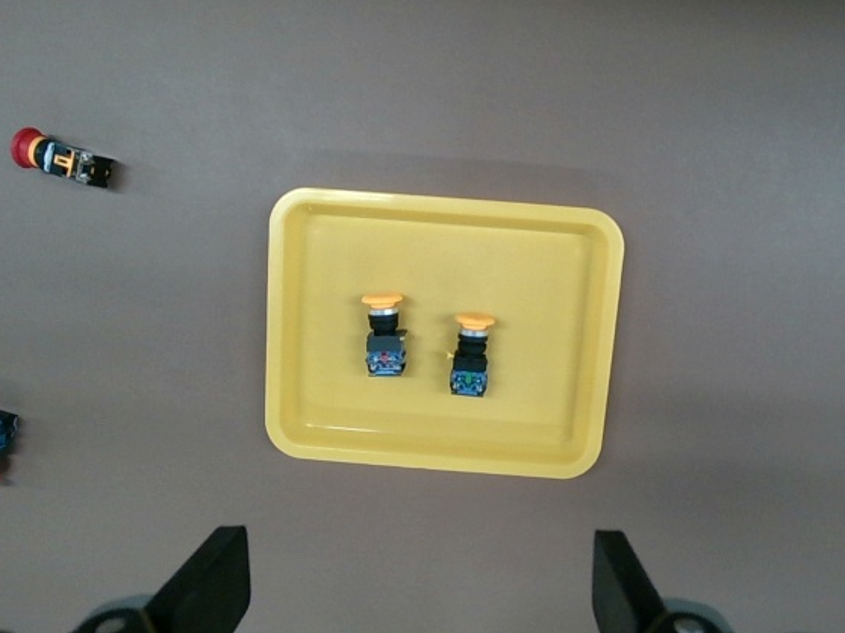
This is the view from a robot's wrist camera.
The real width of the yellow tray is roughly 33.5 cm.
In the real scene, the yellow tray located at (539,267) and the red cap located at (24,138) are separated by 50.5 cm, point to point.
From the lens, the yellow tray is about 58.1 cm away.
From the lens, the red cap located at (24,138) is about 54.9 cm away.
